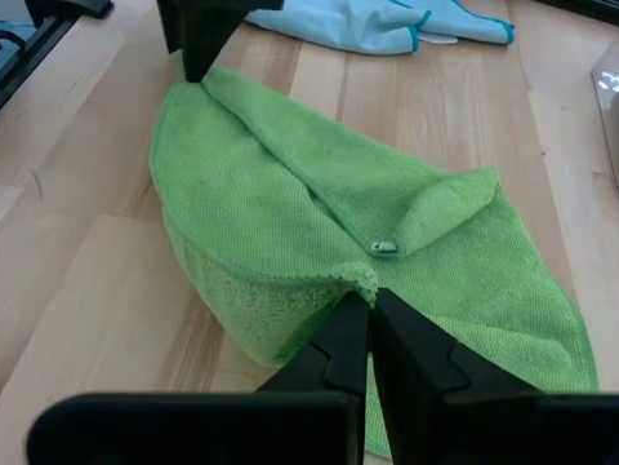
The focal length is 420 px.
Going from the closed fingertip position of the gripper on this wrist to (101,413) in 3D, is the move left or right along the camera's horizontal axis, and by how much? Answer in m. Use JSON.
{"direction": "left", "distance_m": 0.032}

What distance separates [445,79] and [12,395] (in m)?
0.413

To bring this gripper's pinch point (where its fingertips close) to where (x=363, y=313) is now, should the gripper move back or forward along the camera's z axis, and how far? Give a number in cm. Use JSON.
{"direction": "back", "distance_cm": 2.0}

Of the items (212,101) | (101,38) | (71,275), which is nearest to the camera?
(71,275)

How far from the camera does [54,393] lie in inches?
7.98

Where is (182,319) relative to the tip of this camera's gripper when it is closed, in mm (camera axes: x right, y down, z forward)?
(-85, 29, 124)

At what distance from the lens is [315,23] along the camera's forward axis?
394mm

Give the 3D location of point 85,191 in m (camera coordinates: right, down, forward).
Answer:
(-0.140, -0.025, 0.266)

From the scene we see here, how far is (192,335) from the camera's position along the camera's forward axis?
9.02 inches

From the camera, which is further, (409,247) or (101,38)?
(101,38)

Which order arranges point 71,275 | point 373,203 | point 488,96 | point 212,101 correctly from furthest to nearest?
point 488,96 > point 212,101 > point 373,203 > point 71,275

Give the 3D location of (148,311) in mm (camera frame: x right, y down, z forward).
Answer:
(-88, 44, 232)

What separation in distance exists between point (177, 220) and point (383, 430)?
0.161 meters

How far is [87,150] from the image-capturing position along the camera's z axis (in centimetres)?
28.4

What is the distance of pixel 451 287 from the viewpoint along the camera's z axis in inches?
9.76

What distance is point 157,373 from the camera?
0.707ft

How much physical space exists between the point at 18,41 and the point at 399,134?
30.1cm

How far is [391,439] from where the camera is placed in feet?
0.274

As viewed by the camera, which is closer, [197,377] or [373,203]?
[197,377]

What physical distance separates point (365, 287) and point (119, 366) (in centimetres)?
16.7

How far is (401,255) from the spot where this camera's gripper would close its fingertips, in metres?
0.149

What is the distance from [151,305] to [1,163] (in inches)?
5.43

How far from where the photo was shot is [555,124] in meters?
0.400

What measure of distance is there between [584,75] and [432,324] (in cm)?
52.2

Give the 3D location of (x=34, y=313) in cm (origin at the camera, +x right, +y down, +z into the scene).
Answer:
(-14.3, 4.2, 22.1)

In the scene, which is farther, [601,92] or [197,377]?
[601,92]

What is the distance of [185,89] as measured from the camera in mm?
316
